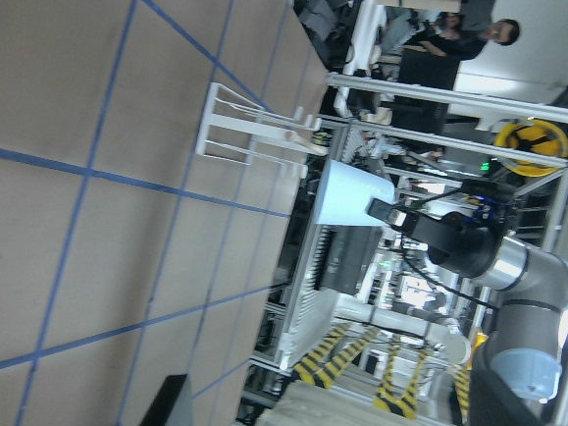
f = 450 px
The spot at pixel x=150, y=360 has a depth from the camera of 90.7 cm.
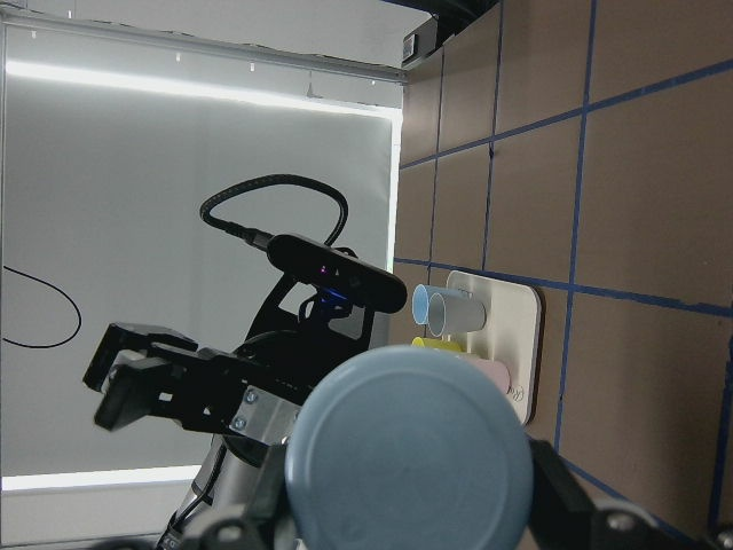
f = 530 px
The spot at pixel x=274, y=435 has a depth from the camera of 21.5 cm.
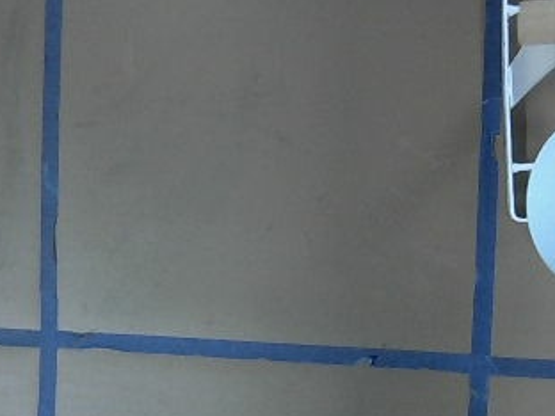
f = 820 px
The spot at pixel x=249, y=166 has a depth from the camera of 44.6 cm.
